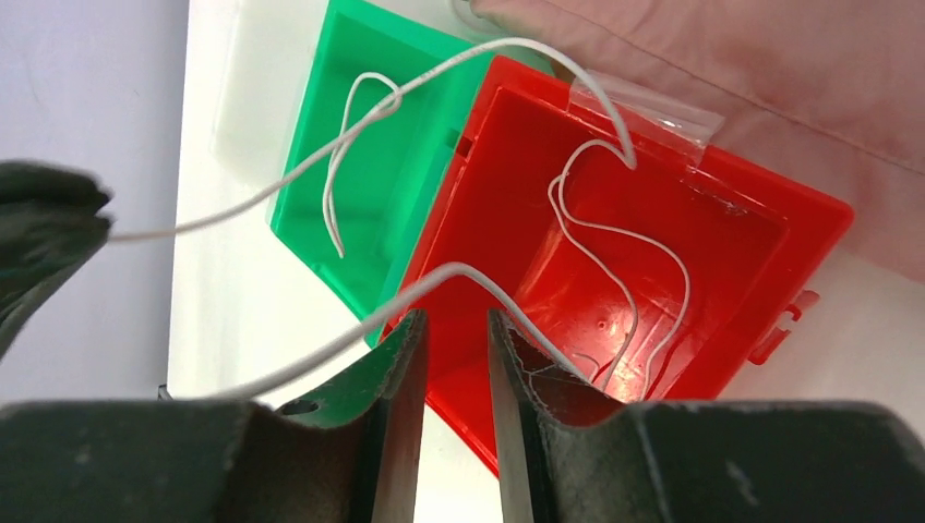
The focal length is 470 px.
To get the red tray at column 701, row 211 over to the glossy green bin at column 389, row 174, would it have to go right or left in the image? left
hey, quick one: if someone slid the glossy green bin at column 389, row 174 over to the red tray at column 701, row 211, would it be getting closer to the camera or farther from it? closer
